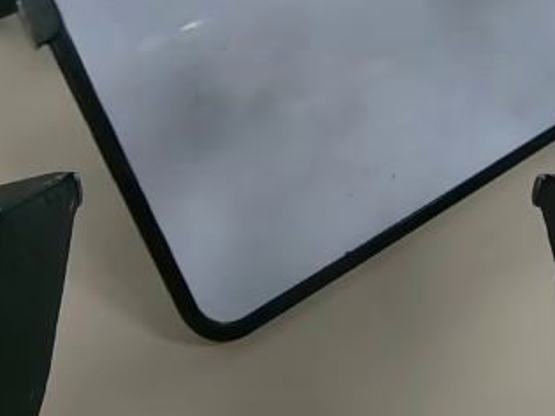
how far away is the spot at pixel [243, 353] from the camera in this shot
Answer in cm. Leave out the unit.

19.4

Hey, which is nearer the camera, the spot at pixel [287, 139] or the spot at pixel [48, 325]?

spot at pixel [48, 325]

Measure how much further back the spot at pixel [482, 120] is relative to the spot at pixel [188, 250]. Answer in cm. Leave out the unit.

3.2

